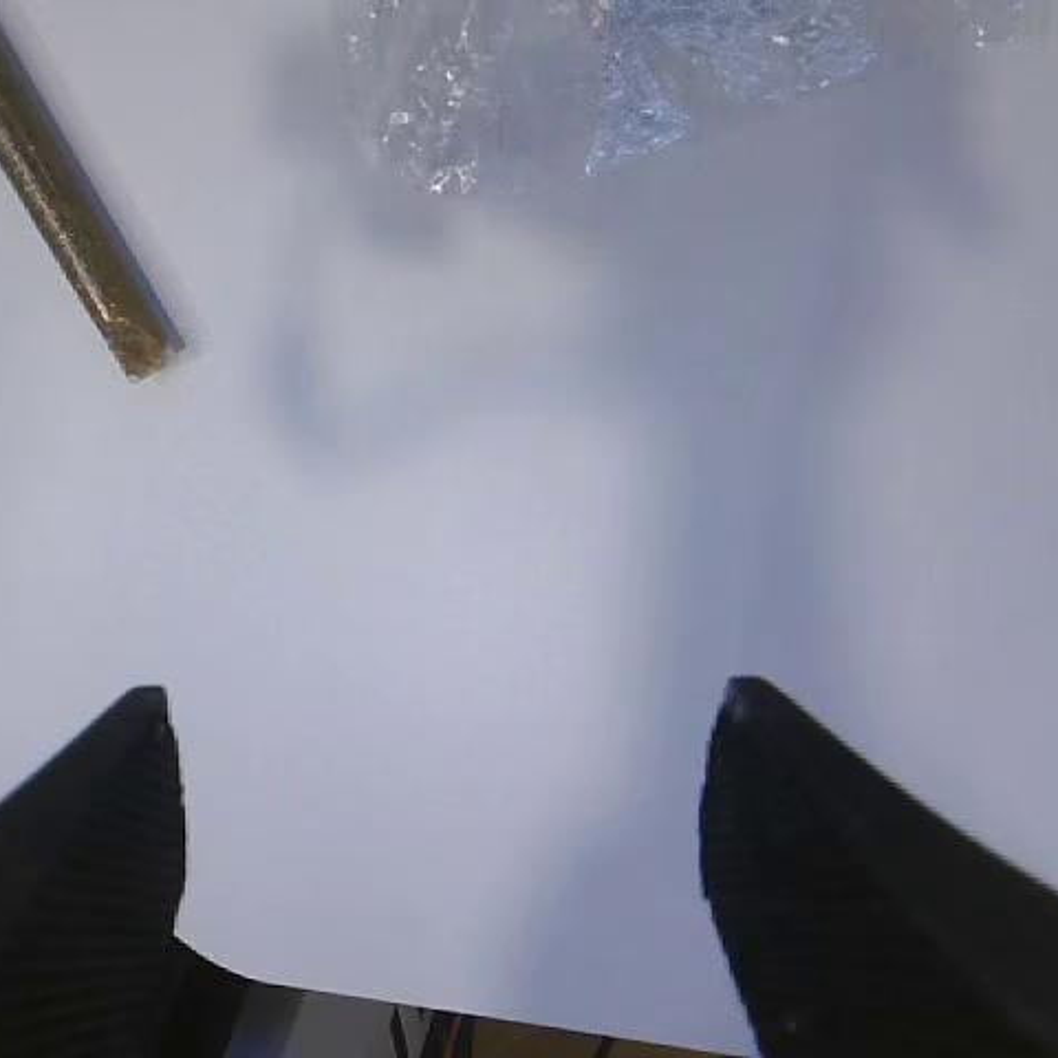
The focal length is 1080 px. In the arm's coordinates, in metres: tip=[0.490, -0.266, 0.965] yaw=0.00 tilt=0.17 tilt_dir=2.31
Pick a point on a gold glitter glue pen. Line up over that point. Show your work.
Gold glitter glue pen: at (18, 131)
Spot straight below the gripper: (498, 390)
Gap right in the image ≈ -0.120 m
Gap up in the image ≈ 0.064 m
Image right, in the arm's axes = (cos(yaw), sin(yaw)) = (cos(0.00), sin(0.00)) = (1.000, 0.000)
Image up, in the arm's axes = (-sin(yaw), cos(yaw)) = (0.000, 1.000)
Move = gap right × image right + gap up × image up = -0.120 × (1.000, 0.000) + 0.064 × (0.000, 1.000) = (-0.120, 0.064) m
New position = tip + move = (0.490, -0.266) + (-0.120, 0.064) = (0.370, -0.202) m
Distance to move = √((-0.120)² + 0.064²) = 0.136 m
Lined up before the move (within 0.02 m)? 0.136 ≥ 0.02, so no
